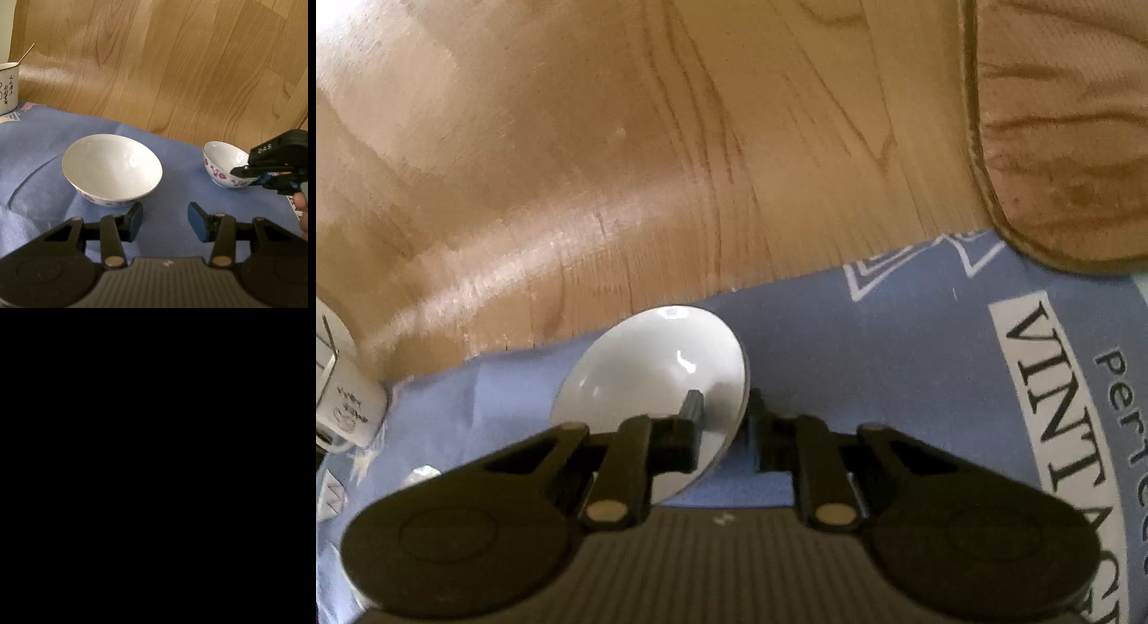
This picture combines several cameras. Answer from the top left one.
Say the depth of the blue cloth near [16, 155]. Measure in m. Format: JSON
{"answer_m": 0.168}
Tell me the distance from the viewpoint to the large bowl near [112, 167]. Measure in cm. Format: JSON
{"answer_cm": 18.7}
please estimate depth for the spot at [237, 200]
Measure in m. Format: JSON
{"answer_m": 0.218}
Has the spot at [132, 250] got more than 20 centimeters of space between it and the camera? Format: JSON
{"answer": false}
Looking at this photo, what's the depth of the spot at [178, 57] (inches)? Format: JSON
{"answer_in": 11.5}
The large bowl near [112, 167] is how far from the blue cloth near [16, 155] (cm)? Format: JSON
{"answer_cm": 11.9}
